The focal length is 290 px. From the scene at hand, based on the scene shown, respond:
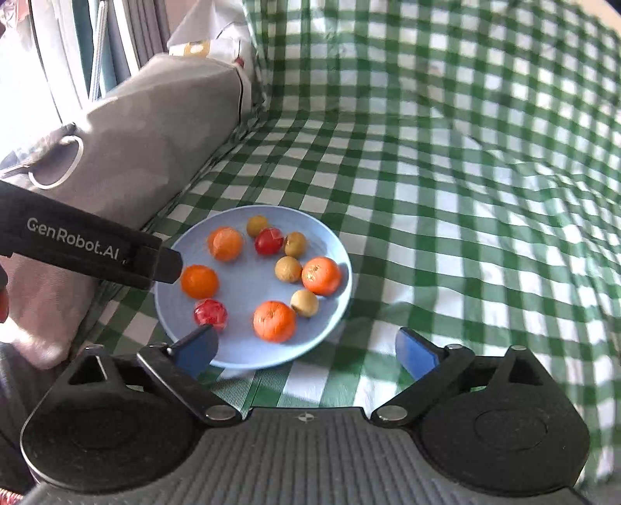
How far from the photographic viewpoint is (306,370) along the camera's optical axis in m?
0.237

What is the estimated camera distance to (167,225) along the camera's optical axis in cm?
34.5

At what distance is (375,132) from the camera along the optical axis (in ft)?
1.584

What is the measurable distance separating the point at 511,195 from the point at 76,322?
61.4 cm

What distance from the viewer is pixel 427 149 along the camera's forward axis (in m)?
0.454

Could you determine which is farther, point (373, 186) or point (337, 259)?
point (373, 186)

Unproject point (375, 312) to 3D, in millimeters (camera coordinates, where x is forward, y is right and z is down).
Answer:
(270, 63, 49)

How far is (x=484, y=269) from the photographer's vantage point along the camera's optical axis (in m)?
0.300

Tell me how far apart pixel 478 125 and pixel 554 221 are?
0.233m

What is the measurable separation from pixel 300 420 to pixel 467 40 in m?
0.617

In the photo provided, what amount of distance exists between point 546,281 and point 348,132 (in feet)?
1.337

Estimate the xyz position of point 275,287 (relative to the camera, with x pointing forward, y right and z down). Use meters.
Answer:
(0.285, -0.033, 0.026)

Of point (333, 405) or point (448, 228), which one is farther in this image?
point (448, 228)

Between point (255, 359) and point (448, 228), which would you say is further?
point (448, 228)

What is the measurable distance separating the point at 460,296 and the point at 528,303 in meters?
0.098

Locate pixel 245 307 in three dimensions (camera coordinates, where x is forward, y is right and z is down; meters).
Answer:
(0.271, -0.061, 0.044)

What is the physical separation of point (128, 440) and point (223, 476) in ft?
0.070

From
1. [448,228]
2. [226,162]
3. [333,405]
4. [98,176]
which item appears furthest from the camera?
[226,162]

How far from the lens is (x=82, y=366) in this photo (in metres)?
0.066

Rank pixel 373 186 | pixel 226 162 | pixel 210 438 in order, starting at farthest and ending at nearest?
pixel 226 162
pixel 373 186
pixel 210 438

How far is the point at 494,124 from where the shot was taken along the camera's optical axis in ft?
1.430

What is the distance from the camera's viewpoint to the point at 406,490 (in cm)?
3.5

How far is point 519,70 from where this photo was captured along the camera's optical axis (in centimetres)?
35.4
